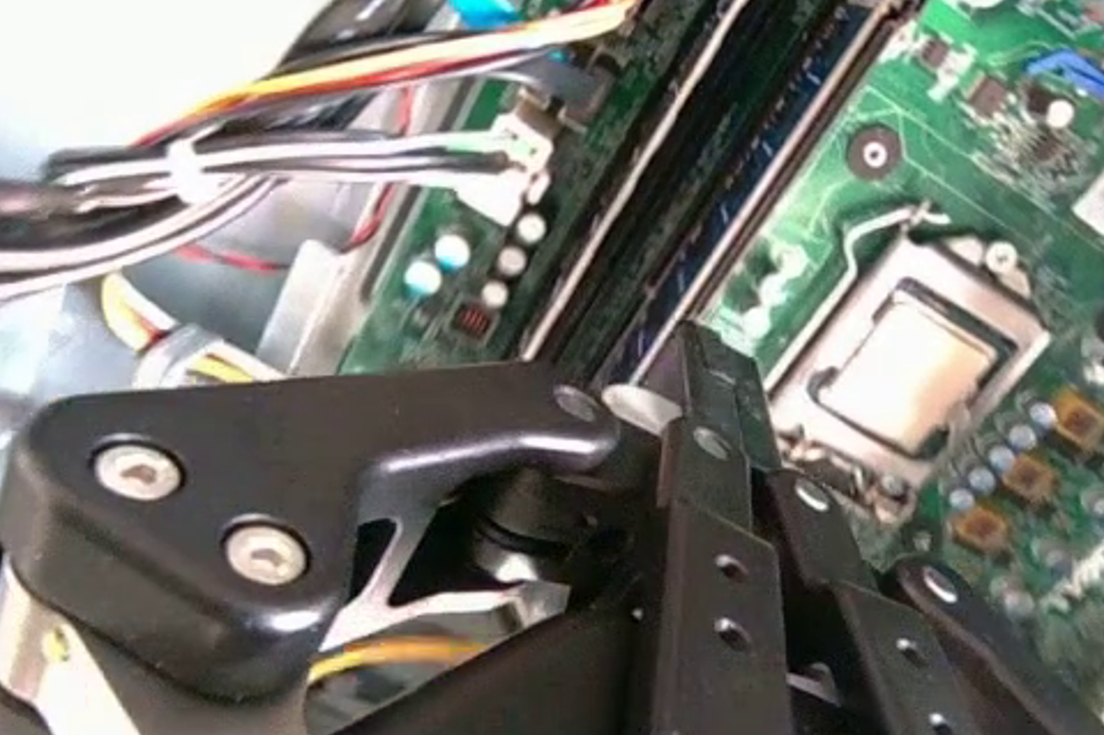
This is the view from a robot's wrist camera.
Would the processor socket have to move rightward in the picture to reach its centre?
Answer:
no
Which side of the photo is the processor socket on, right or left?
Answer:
right
